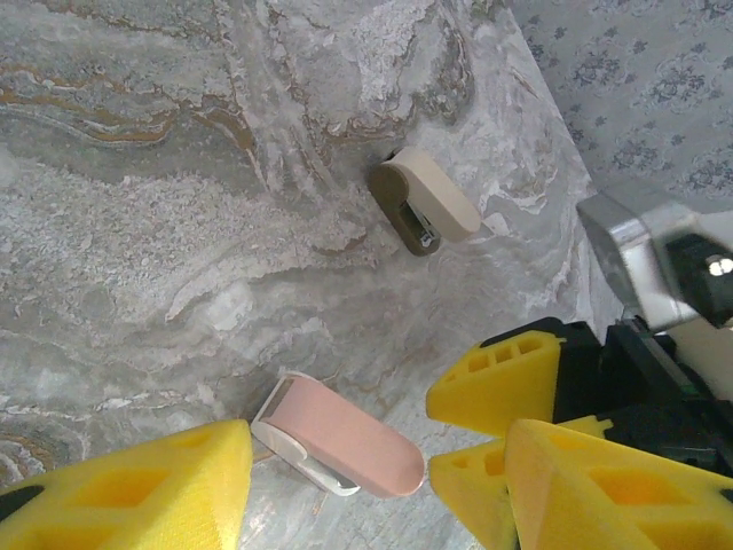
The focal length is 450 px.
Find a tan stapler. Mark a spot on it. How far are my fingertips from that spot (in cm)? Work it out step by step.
Where the fingertips would meet: pixel (378, 444), depth ≈ 9.3 cm
Tan stapler: pixel (416, 195), depth ≈ 25.3 cm
Forward = object depth − fingertip depth = 25.3 − 9.3 = 16.0 cm
Right of the fingertips ≈ 2.4 cm
Down from the fingertips ≈ -8.0 cm
Total distance = √(forward² + right² + down²) = √(16.0² + 2.4² + (-8.0)²) = 18.0 cm
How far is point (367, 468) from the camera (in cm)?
17.4
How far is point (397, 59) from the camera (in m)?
0.314
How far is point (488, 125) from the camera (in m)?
0.381
